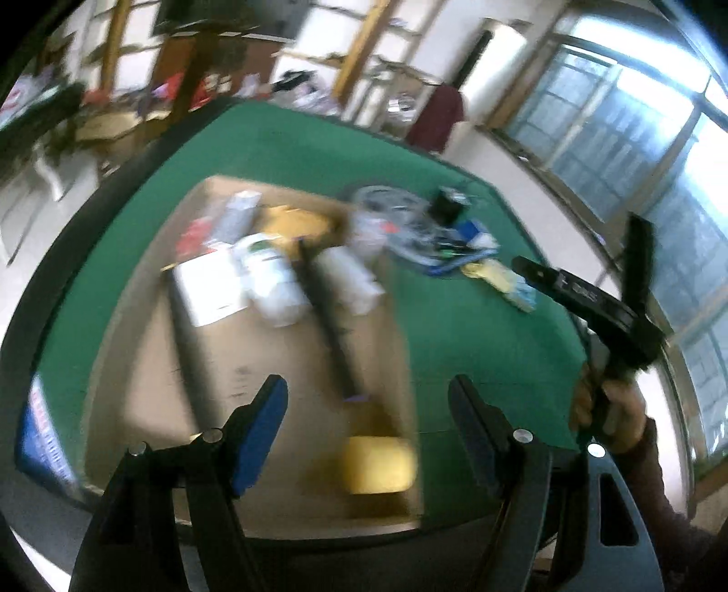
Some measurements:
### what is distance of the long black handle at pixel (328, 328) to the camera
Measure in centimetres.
It's about 21 centimetres away.

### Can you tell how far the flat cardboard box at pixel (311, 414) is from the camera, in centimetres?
18 centimetres from the camera.

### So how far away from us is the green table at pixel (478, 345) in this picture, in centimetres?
Its depth is about 31 centimetres.

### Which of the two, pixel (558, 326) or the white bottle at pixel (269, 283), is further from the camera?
Pixel (558, 326), it's more distant.

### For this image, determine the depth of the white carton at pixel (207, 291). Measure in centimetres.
Looks like 18 centimetres.

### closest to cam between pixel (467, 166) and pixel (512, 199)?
Pretty sure it's pixel (512, 199).

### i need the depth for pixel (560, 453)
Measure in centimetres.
6 centimetres.

